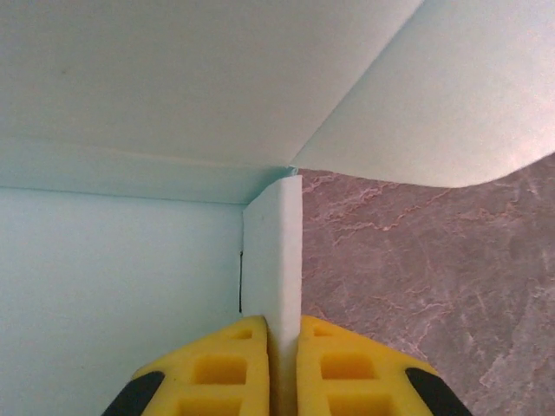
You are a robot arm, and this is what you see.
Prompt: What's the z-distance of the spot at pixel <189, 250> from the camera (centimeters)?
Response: About 10 cm from the camera.

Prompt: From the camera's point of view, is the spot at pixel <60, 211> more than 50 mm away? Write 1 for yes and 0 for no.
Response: 1

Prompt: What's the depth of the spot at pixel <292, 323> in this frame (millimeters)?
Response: It's 77 mm away.

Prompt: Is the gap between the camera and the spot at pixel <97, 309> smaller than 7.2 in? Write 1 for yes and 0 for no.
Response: 1

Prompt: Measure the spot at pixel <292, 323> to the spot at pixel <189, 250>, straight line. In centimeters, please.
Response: About 4 cm.

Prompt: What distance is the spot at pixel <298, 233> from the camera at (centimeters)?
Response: It's roughly 8 cm from the lens.

